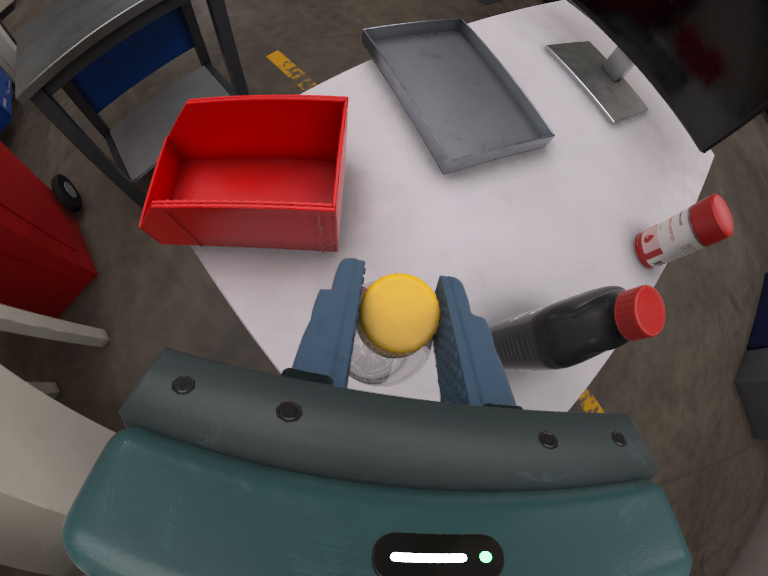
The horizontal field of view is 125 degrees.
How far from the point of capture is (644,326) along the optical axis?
19.9cm

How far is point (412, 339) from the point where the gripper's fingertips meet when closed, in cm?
3.2

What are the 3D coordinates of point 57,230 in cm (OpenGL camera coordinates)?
(-117.6, 20.7, -86.6)

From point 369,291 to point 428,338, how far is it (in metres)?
0.028

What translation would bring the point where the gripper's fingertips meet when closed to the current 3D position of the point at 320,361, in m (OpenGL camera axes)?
(-0.022, -0.019, 0.065)

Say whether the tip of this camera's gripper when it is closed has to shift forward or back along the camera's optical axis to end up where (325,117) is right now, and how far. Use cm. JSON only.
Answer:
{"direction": "forward", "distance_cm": 20.1}

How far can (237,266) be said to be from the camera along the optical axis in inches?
15.85

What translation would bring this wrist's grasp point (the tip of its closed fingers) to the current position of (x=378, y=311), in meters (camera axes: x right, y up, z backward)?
(-0.008, -0.009, 0.025)

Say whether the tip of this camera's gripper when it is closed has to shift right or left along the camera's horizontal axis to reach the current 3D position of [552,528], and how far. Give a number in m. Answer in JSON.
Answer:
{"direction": "right", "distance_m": 0.021}

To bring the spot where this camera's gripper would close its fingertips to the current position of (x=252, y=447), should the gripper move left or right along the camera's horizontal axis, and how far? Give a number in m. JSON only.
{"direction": "left", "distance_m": 0.027}

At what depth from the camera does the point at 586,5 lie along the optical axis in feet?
1.539

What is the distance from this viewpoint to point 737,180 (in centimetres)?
171.9

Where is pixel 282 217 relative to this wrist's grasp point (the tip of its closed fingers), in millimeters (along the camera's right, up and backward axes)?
(-103, 67, -169)

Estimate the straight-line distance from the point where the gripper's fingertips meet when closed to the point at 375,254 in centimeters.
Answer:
27.6

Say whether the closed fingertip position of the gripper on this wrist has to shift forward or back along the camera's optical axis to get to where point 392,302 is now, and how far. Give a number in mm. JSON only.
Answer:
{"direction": "back", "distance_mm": 24}

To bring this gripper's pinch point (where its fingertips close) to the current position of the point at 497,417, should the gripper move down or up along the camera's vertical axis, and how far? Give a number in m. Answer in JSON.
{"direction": "down", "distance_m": 0.026}

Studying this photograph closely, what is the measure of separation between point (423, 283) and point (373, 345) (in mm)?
30

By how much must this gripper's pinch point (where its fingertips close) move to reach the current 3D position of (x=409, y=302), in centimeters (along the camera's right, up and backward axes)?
(0.3, -0.6, 2.3)

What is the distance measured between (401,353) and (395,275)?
0.095 feet

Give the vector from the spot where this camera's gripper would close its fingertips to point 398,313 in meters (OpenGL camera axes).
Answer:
(-0.001, -0.010, 0.024)
